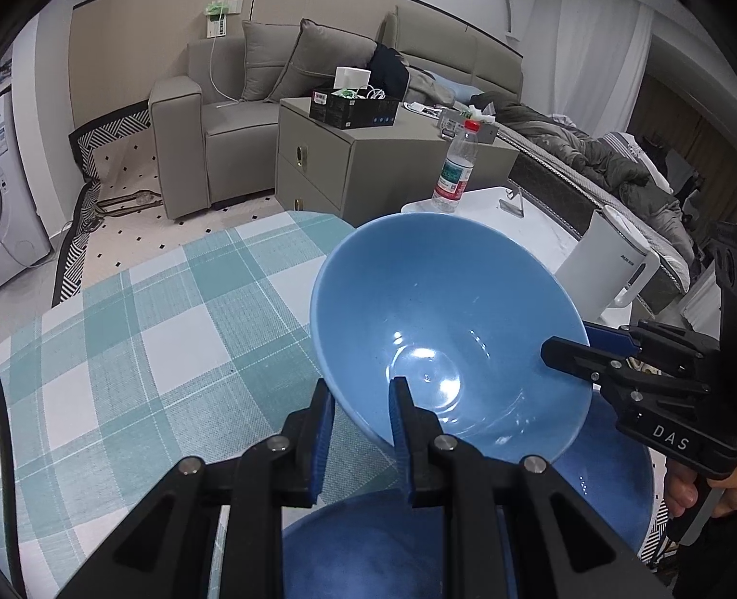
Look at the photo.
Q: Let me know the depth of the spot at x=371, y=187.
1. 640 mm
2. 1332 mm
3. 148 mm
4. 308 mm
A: 1.
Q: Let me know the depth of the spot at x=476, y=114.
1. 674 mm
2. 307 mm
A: 1.
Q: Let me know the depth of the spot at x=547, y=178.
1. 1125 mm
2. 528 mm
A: 1.
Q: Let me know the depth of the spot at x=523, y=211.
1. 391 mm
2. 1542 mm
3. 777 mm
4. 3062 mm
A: 3.
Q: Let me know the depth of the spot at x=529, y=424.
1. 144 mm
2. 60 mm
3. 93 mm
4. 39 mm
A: 1.
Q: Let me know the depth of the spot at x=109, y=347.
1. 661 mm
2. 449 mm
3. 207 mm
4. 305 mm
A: 3.
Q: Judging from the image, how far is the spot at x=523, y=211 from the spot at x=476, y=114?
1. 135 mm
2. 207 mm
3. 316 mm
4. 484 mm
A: 3.
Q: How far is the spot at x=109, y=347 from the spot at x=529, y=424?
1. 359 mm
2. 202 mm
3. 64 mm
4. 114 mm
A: 1.
